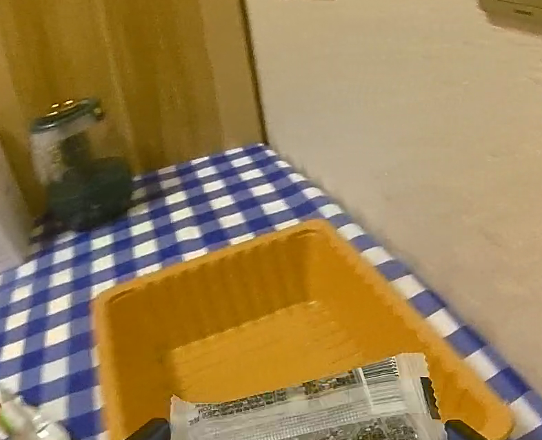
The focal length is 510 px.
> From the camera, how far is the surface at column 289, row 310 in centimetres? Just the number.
44.6
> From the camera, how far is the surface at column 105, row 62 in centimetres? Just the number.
69.6
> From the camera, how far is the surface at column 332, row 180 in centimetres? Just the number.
60.8
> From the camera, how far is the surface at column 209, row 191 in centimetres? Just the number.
69.8
